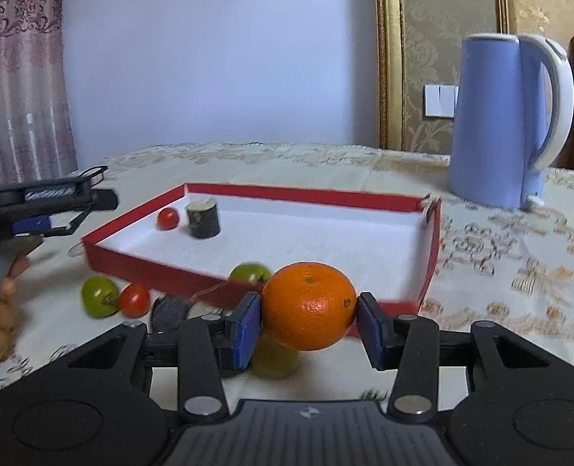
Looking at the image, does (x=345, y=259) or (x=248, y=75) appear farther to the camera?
(x=248, y=75)

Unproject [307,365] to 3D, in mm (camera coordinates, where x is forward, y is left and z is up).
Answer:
(209, -12, -81)

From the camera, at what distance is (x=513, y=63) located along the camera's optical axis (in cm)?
34.1

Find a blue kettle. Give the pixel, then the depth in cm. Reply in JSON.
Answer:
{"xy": [503, 121], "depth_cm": 37.2}

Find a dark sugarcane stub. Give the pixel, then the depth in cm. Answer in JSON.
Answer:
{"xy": [203, 220], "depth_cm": 36.9}

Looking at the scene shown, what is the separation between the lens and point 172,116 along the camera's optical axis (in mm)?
1164

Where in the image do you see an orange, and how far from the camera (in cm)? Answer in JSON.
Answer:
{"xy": [309, 306], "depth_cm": 13.0}

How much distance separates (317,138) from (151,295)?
2.975 ft

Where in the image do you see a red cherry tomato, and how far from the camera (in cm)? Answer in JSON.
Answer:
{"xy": [135, 299], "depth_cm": 25.6}

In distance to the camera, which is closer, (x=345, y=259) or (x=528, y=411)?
(x=528, y=411)

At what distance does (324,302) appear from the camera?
13.1 cm

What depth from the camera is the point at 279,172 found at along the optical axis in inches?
23.80

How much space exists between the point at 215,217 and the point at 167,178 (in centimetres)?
29.7

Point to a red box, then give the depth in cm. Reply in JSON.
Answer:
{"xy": [264, 193], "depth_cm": 42.9}

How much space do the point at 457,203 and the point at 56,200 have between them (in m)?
0.44

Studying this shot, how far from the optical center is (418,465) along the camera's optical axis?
0.04 meters

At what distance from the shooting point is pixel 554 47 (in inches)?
11.12

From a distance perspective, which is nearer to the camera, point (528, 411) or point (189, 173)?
point (528, 411)

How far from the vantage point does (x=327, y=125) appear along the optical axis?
3.521ft

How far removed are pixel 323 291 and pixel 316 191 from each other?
0.918 ft

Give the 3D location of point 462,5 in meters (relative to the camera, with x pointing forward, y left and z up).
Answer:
(0.754, -0.479, 0.627)

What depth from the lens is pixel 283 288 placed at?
137 millimetres
